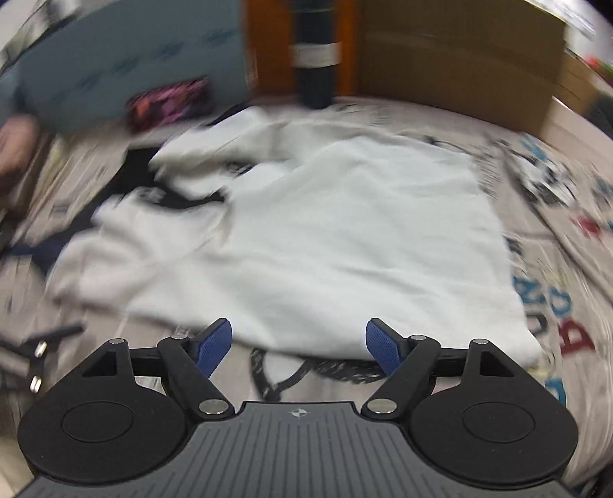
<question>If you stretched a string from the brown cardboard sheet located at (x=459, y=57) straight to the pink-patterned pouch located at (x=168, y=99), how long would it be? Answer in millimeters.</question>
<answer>It comes to 535 millimeters.</answer>
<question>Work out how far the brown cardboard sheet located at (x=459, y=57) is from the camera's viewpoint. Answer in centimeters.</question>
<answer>I'd say 35.9 centimeters.</answer>
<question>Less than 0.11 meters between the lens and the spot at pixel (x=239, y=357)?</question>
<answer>no</answer>
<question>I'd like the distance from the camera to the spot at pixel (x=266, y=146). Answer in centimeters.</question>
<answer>About 31.2 centimeters.</answer>
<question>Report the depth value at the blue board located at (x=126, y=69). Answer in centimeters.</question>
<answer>That's 37.1 centimeters.</answer>
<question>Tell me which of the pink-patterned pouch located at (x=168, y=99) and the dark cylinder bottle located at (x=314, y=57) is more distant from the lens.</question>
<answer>The pink-patterned pouch, it's more distant.</answer>
